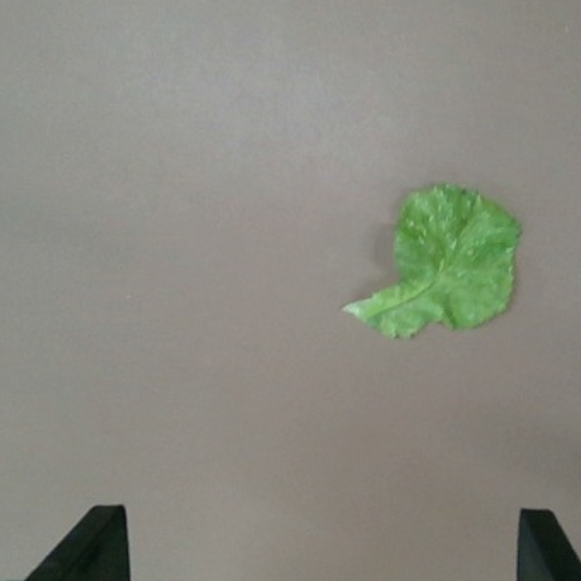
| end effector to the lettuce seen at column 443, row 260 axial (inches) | 17.3 |
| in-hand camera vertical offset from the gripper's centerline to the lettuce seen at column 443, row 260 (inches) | up 2.2 |
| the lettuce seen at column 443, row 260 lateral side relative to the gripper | right |
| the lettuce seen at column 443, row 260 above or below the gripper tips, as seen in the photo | above |
